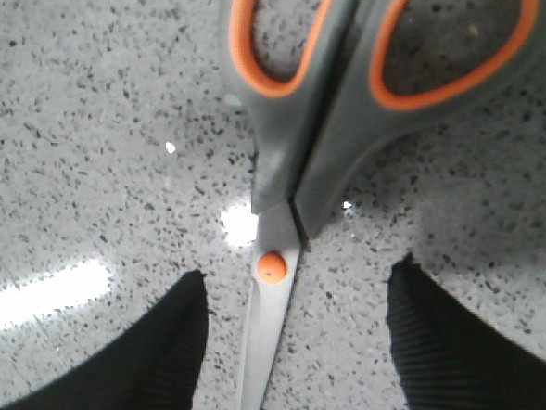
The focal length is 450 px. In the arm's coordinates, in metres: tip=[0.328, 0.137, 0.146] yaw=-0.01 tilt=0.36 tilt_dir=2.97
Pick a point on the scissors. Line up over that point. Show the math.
Scissors: at (316, 136)
Going straight down, the gripper lands at: (334, 248)
Error right in the image ≈ -0.002 m
Error up in the image ≈ 0.038 m
Image right, in the arm's axes = (cos(yaw), sin(yaw)) = (cos(-0.01), sin(-0.01)) = (1.000, -0.010)
Image up, in the arm's axes = (-sin(yaw), cos(yaw)) = (0.010, 1.000)
Move = error right × image right + error up × image up = -0.002 × (1.000, -0.010) + 0.038 × (0.010, 1.000) = (-0.002, 0.038) m
New position = tip + move = (0.328, 0.137) + (-0.002, 0.038) = (0.326, 0.175) m
Length of the move = √((-0.002)² + 0.038²) = 0.038 m
Already lined up (within 0.02 m)? 0.038 ≥ 0.02, so no
